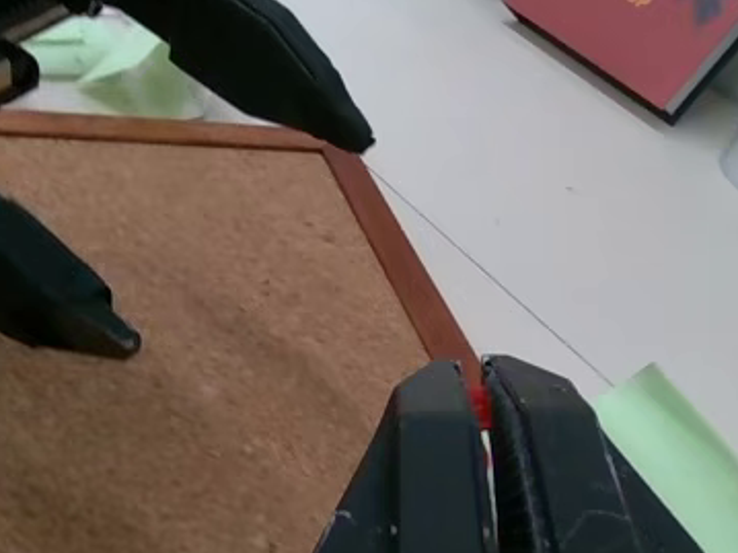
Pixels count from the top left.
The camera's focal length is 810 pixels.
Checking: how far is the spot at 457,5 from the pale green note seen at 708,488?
About 445 mm
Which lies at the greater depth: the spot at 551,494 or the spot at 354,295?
The spot at 354,295
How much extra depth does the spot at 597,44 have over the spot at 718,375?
About 223 mm
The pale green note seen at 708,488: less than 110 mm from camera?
No
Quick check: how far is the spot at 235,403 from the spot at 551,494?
About 187 mm
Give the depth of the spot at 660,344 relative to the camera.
About 352 mm
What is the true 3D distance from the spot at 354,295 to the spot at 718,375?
About 167 mm
